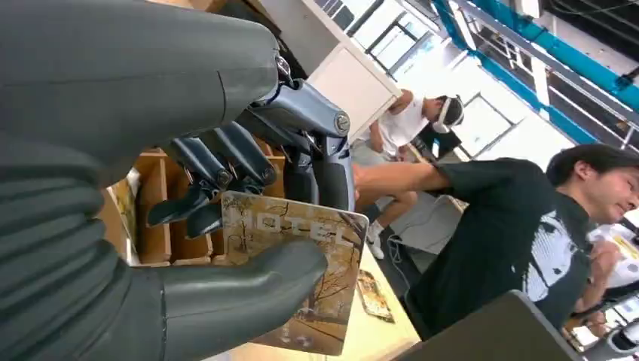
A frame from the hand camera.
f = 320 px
Could you check if the point at column 302, row 71 is closer to the camera than 1m?
Yes.
